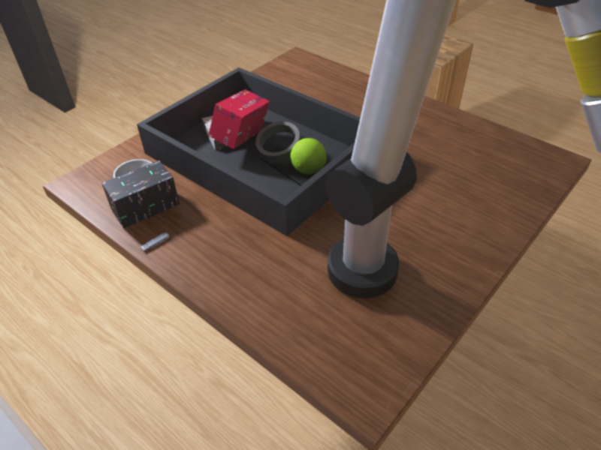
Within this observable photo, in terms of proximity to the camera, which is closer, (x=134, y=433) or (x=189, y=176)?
(x=189, y=176)

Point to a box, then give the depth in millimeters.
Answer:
(238, 118), 1025 millimeters

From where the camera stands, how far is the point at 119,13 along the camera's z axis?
367.1cm

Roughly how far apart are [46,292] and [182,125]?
1.110 m

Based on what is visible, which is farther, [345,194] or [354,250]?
[354,250]

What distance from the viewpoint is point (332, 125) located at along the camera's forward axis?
44.74 inches

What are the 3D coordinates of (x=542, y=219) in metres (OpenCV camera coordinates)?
(0.443, -0.010, 0.972)

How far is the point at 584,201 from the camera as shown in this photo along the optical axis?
7.297ft

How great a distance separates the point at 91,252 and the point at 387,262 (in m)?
1.543

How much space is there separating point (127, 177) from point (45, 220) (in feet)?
4.702

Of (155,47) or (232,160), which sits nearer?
(232,160)

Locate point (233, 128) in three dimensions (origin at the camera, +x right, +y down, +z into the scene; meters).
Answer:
(-0.132, -0.189, 1.040)

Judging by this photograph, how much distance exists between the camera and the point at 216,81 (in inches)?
47.33

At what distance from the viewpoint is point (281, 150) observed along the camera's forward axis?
1.118 m

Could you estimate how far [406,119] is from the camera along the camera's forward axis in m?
0.625

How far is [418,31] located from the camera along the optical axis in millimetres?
534

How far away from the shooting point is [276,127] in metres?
1.116

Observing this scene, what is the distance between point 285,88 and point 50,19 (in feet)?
10.417
